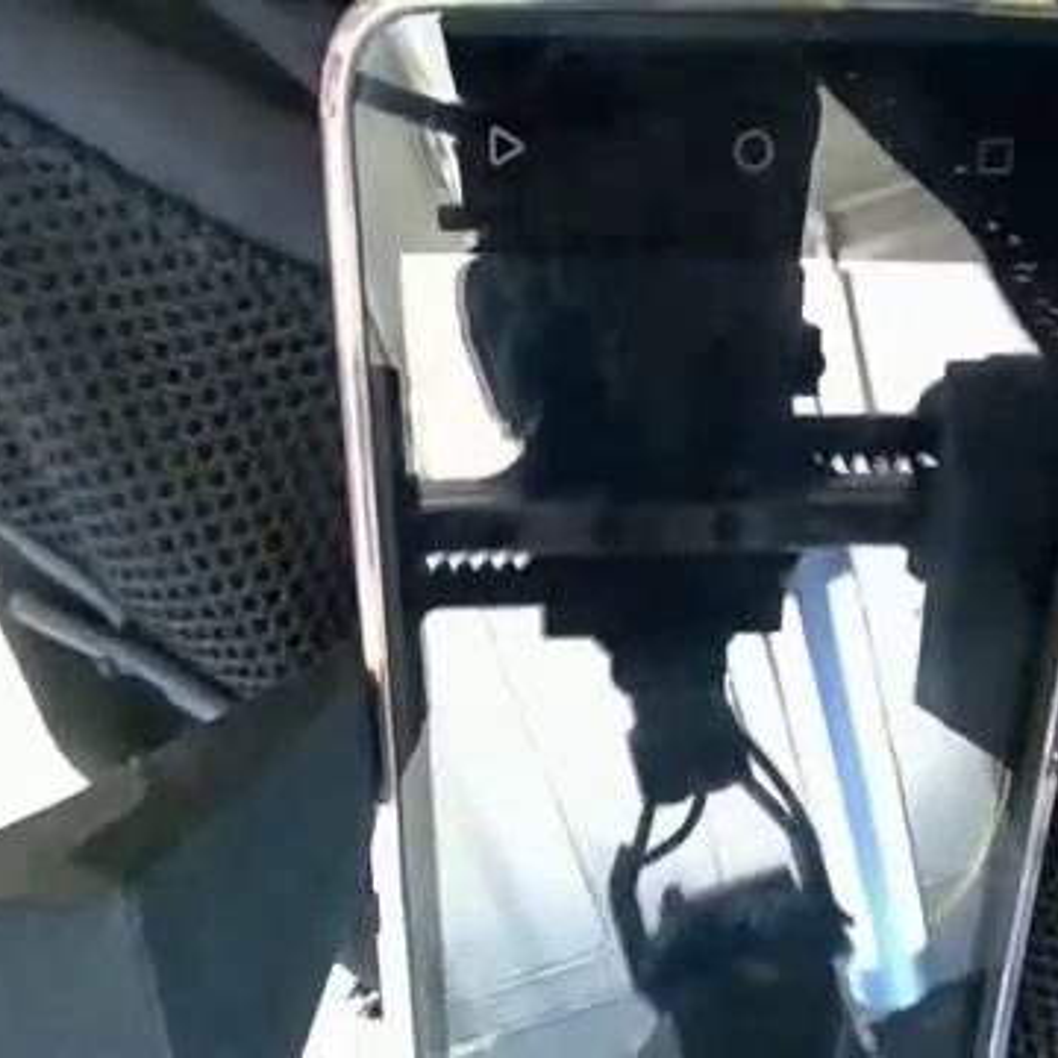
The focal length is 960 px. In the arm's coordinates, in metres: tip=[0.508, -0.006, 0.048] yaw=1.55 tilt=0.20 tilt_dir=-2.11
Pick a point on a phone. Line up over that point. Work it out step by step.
Phone: pixel (724, 530)
Where the gripper would land: (724, 694)
Offset right in the image ≈ 0.001 m
Offset up in the image ≈ 0.022 m
Image right, in the arm's axes = (cos(yaw), sin(yaw)) = (cos(1.55), sin(1.55)) = (0.021, 1.000)
Image up, in the arm's axes = (-sin(yaw), cos(yaw)) = (-1.000, 0.021)
Move = offset right * image right + offset up * image up = 0.001 * (0.021, 1.000) + 0.022 * (-1.000, 0.021) = (-0.022, 0.001) m
Goal = tip + move = (0.508, -0.006) + (-0.022, 0.001) = (0.486, -0.005) m
Length of the move = sqrt((-0.022)^2 + 0.001^2) = 0.022 m
Lined up already (within 0.02 m)? 0.022 >= 0.02, so no
